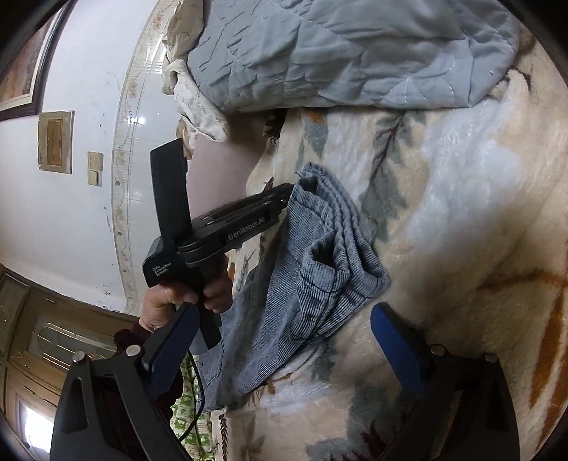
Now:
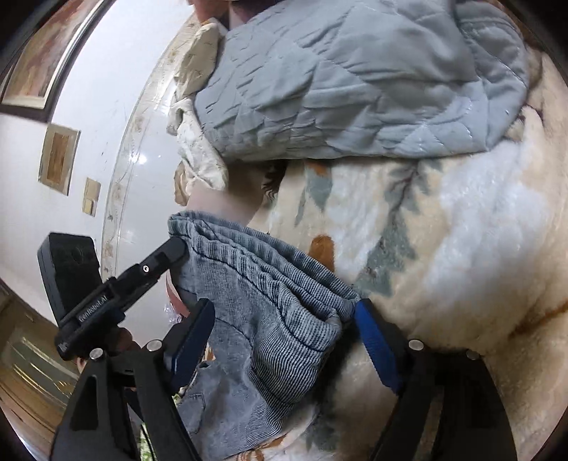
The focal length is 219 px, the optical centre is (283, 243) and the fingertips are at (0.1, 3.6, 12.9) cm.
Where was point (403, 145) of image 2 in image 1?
[389, 97]
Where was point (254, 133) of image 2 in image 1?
[249, 88]
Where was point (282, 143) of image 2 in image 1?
[276, 95]
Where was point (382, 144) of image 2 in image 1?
[369, 95]
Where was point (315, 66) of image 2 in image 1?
[298, 26]
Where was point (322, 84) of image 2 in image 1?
[307, 43]
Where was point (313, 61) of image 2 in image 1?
[296, 22]
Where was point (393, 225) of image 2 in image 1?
[384, 177]
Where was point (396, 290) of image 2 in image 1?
[390, 235]
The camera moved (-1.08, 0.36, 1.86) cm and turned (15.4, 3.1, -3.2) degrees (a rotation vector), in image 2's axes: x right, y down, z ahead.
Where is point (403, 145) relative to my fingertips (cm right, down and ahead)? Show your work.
Same point in image 1: (389, 97)
Lens distortion: too large to triangulate
Depth by eye ≈ 12.6 cm
Right of the camera ≈ 8.5 cm
Down from the camera ≈ -6.9 cm
Offset = (right, down, depth) - fingertips = (8.5, -6.9, 12.6) - (0.1, 3.6, 12.9) = (8.4, -10.5, -0.3) cm
Is that point where the fingertips would close? no
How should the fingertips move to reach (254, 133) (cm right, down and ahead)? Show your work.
Same point in image 1: (249, 88)
Lens distortion: too large to triangulate
Depth by eye ≈ 24.4 cm
Right of the camera ≈ -3.5 cm
Down from the camera ≈ -13.6 cm
Offset = (right, down, depth) - fingertips = (-3.5, -13.6, 24.4) - (0.1, 3.6, 12.9) = (-3.6, -17.2, 11.5) cm
Is that point where the fingertips would close? no
